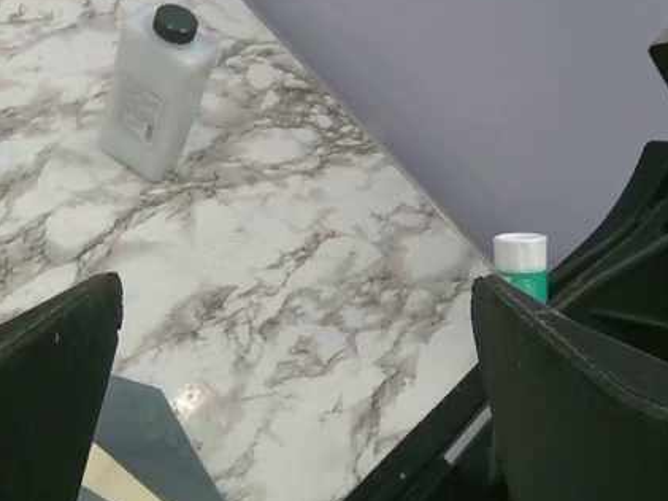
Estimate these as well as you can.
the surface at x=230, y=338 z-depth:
565 millimetres
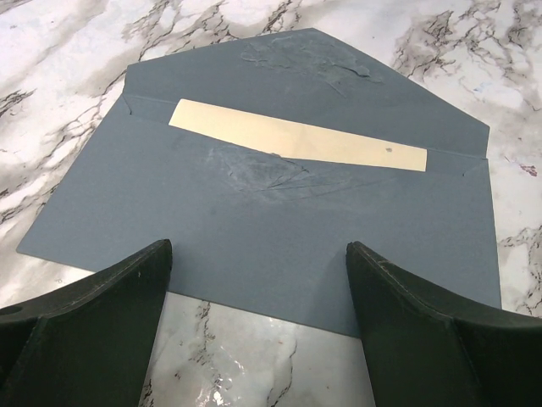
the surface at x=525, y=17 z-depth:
251 millimetres
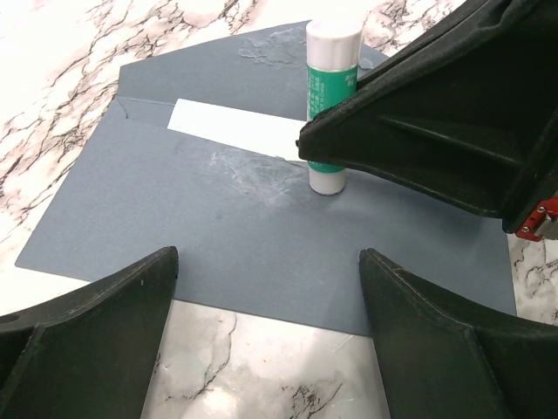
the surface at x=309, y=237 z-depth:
159 millimetres
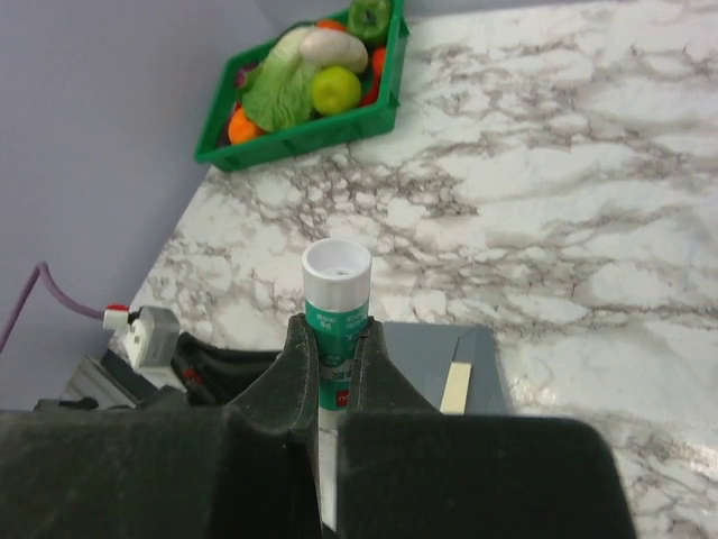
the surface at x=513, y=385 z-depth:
419 millimetres
